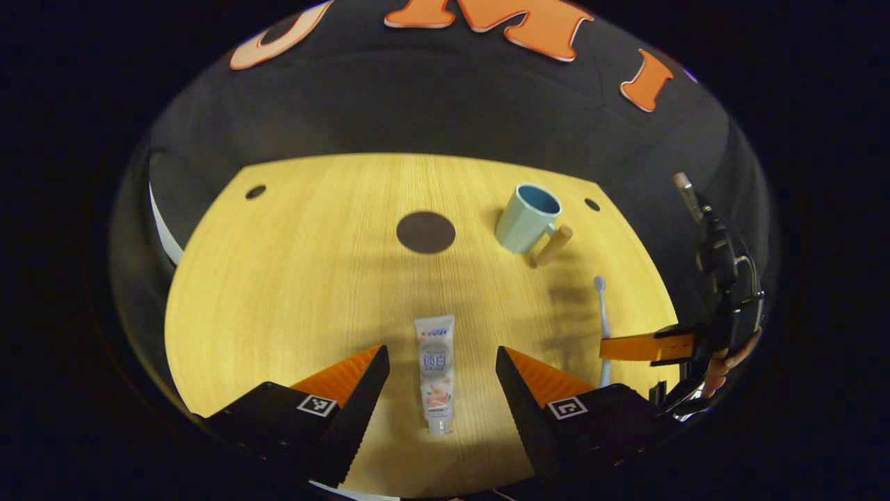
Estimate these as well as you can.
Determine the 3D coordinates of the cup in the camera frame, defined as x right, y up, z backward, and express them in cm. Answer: (10.4, 5.5, -27.0)
